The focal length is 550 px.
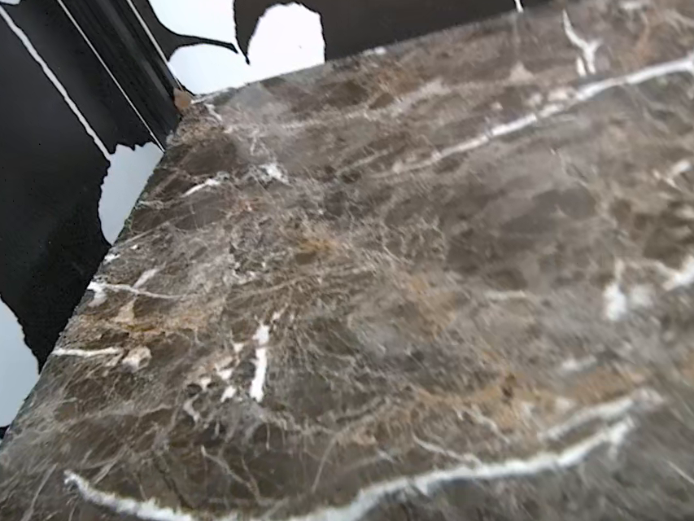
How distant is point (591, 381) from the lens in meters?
0.177

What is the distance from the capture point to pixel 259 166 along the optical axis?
0.355 meters

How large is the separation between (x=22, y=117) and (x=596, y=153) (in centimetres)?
35.3

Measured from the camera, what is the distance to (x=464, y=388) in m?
0.194

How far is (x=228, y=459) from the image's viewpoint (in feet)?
0.699

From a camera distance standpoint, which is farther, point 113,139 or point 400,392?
point 113,139

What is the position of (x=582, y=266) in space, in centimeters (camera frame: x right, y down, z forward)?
(9.5, 0.2, 21.0)

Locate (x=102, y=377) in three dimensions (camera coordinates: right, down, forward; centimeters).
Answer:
(-11.6, 5.4, 27.4)

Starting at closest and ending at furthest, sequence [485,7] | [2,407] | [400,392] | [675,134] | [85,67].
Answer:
1. [400,392]
2. [675,134]
3. [2,407]
4. [485,7]
5. [85,67]

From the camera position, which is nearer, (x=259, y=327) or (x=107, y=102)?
(x=259, y=327)

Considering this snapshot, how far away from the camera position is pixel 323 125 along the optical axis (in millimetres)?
358

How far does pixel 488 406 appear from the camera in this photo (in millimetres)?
186

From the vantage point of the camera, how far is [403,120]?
12.95 inches

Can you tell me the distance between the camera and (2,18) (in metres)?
0.389

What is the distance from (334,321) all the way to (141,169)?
0.300 m

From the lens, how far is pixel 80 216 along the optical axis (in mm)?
415

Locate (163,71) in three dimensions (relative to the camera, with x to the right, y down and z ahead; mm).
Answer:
(-146, -142, 483)

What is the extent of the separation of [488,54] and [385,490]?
0.861 feet

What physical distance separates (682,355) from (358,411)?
116 mm

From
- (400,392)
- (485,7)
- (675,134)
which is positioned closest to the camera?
(400,392)

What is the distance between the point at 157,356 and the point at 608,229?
0.212m

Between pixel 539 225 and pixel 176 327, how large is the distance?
179 millimetres

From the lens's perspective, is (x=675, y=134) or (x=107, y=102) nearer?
(x=675, y=134)
